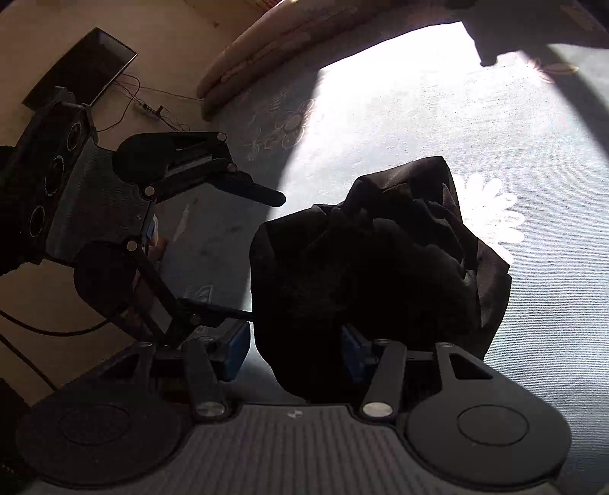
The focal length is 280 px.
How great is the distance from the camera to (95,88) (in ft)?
3.63

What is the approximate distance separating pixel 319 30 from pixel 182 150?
91.6cm

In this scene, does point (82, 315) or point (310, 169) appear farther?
point (82, 315)

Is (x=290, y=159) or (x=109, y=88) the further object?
(x=109, y=88)

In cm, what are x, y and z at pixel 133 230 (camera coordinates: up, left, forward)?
(1.9, 10.5, 16.2)

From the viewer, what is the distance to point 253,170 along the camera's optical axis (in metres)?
0.65

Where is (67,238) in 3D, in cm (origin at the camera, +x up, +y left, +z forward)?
(1.4, 14.3, 13.6)

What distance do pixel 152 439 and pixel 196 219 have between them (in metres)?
0.78

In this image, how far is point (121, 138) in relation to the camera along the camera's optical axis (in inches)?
50.95

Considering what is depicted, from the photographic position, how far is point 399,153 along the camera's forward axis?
371 mm

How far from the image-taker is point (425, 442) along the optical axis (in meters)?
0.04

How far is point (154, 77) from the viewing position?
1378mm

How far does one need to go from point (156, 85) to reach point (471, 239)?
1.91m

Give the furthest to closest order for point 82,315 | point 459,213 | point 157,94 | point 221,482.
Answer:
point 157,94 > point 82,315 > point 459,213 > point 221,482

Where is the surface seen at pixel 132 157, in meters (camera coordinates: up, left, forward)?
(0.068, 0.107, 0.157)

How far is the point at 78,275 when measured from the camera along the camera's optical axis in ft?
0.47

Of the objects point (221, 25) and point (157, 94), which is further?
point (221, 25)

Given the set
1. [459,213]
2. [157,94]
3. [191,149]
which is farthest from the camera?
[157,94]

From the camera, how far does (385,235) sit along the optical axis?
0.22 meters

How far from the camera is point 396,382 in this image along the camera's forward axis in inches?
2.68

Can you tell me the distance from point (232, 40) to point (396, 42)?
77.46 inches

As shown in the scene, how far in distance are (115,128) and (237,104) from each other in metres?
0.82

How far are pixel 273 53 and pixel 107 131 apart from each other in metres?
1.04
